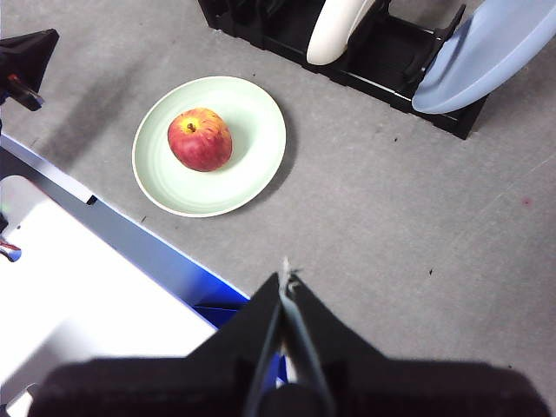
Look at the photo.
Query: Is a small cleared corner of the counter enough for the apple if it's enough for the green plate at (254,130)?
A: no
B: yes
Result: B
Query: If told to leave out the narrower object, which of the green plate at (254,130) or the apple would you keep?
A: the apple
B: the green plate
Result: B
